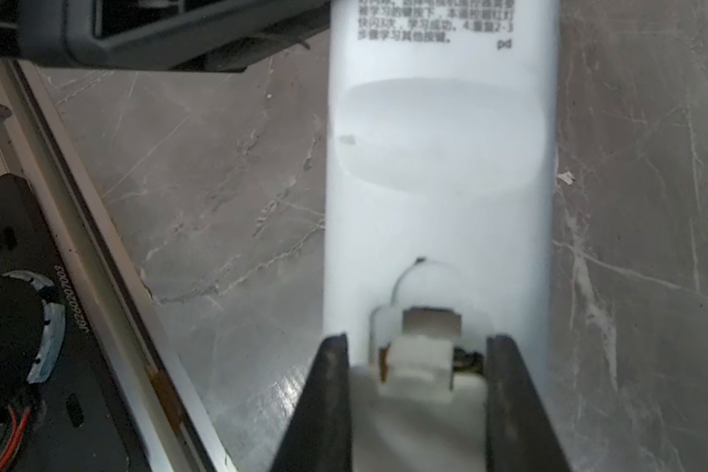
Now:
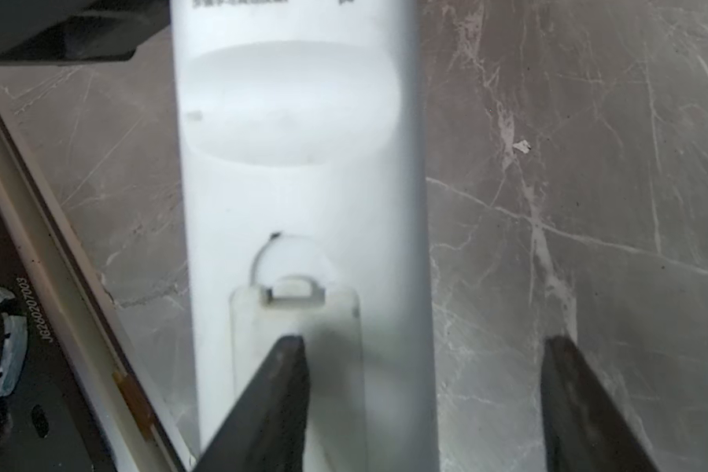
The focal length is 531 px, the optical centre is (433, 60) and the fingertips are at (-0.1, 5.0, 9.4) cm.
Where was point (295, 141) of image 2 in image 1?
[443, 172]
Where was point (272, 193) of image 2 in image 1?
[418, 219]
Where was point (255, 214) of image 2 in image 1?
[400, 237]
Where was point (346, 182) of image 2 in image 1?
[489, 215]
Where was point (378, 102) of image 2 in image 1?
[526, 143]
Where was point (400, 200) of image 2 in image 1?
[539, 236]
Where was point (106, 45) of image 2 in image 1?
[242, 60]
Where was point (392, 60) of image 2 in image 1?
[540, 104]
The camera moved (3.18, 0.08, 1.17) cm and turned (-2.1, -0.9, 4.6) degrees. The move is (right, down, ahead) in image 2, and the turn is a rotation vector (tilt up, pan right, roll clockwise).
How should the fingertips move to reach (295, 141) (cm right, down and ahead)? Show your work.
Same point in image 1: (443, 172)
Lens distortion: small
Corrected for the turn = (443, 172) rotated by (2.1, 0.9, -4.6) degrees = (459, 150)
Parallax in x = 459 - 295 = 164 px
Pixels from centre = 459 - 433 = 26 px
Depth = (focal length · move right - pixels from centre · move ahead) / parallax = (531 · 3.18 - 26 · 1.17) / 164 = (1688.58 - 30.42) / 164 = 1658.16 / 164 = 10.1 cm
Right of the camera = (x - centre x) · depth / focal length = (295 - 433) · 10.1 / 531 = -2.6 cm
Down from the camera = (y - centre y) · depth / focal length = (141 - 60) · 10.1 / 531 = 1.5 cm
From the fingertips = (right, down, depth) - fingertips = (-2.6, 1.5, 10.1) - (-0.1, 5.0, 9.4) = (-2.5, -3.5, 0.7) cm
Between the fingers? no
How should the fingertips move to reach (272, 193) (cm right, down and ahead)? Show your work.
Same point in image 1: (418, 219)
Lens distortion: small
Corrected for the turn = (418, 219) rotated by (2.1, 0.9, -4.6) degrees = (438, 198)
Parallax in x = 438 - 272 = 166 px
Pixels from centre = 438 - 433 = 5 px
Depth = (focal length · move right - pixels from centre · move ahead) / parallax = (531 · 3.18 - 5 · 1.17) / 166 = (1688.58 - 5.85) / 166 = 1682.73 / 166 = 10.1 cm
Right of the camera = (x - centre x) · depth / focal length = (272 - 433) · 10.1 / 531 = -3.1 cm
Down from the camera = (y - centre y) · depth / focal length = (193 - 60) · 10.1 / 531 = 2.5 cm
From the fingertips = (right, down, depth) - fingertips = (-3.1, 2.5, 10.1) - (-0.1, 5.0, 9.4) = (-3.0, -2.5, 0.7) cm
Between the fingers? no
